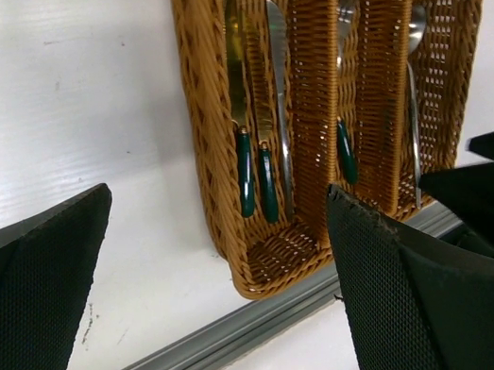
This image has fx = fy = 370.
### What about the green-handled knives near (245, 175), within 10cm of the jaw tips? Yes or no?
no

